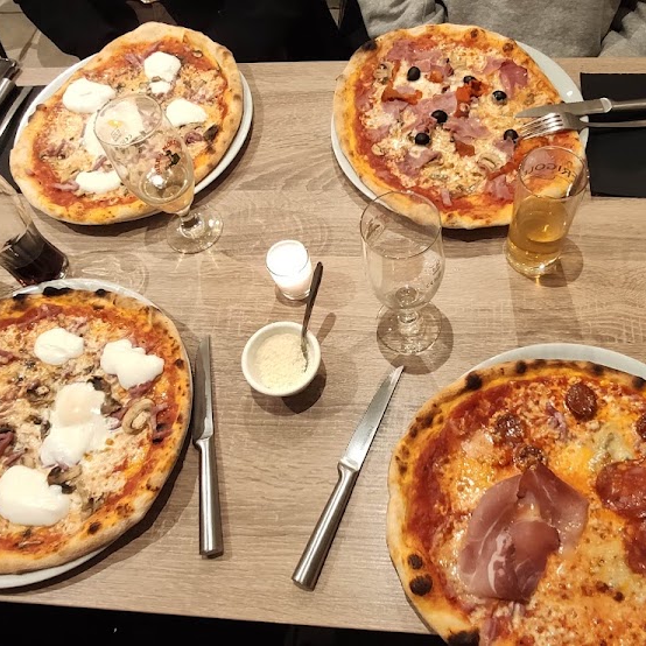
What distance separates the knife at (x=344, y=484) from the camera?
23.6 inches

What distance separates the white plate at (x=85, y=559) from the camera?
23.2 inches

What distance separates the point at (x=461, y=297) from the camera?
27.2 inches

What distance separates the point at (x=156, y=46) from the camera?
34.3 inches

What distance separates the point at (x=376, y=420) from the camera?
24.6 inches

What distance separates the point at (x=490, y=304) from the camera?
27.0 inches

Tell me the distance between the knife at (x=344, y=484) and the white plate at (x=85, y=559).
7.7 inches

